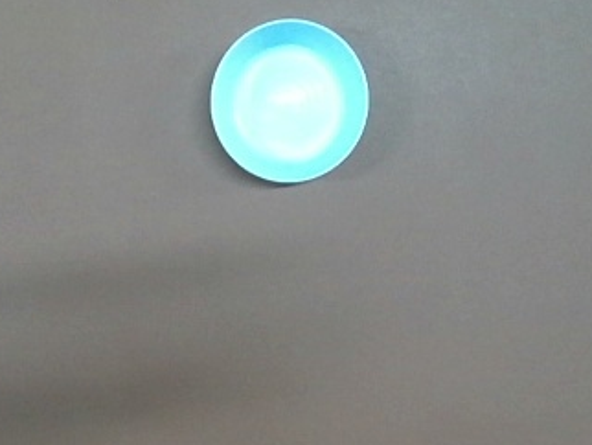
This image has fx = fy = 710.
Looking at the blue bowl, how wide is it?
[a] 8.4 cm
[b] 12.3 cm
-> [b]
